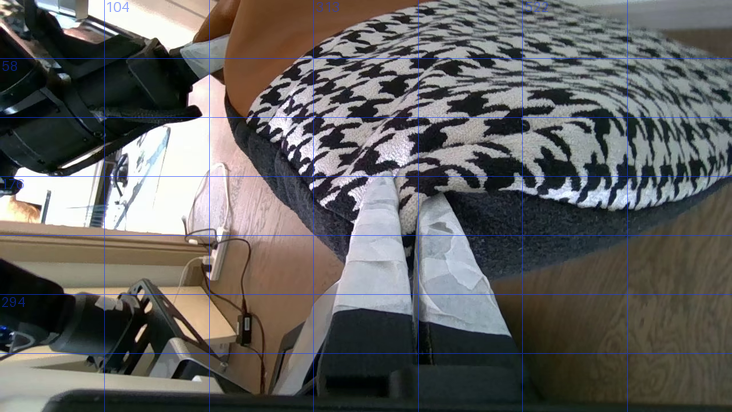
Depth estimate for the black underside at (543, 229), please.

15.0 cm.

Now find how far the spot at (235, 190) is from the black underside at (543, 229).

147.1 cm.

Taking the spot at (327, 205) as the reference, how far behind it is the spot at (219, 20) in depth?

13.8 cm.

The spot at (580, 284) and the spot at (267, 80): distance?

49.4 cm.

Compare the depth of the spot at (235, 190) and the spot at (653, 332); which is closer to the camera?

The spot at (653, 332).

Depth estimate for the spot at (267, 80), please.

27.4 cm.

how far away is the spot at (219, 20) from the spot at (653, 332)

58.3 cm.

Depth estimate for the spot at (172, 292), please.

134.2 cm.

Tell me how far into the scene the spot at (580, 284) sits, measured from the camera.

52.0 cm.

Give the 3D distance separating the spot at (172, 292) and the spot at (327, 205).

140.0 cm.

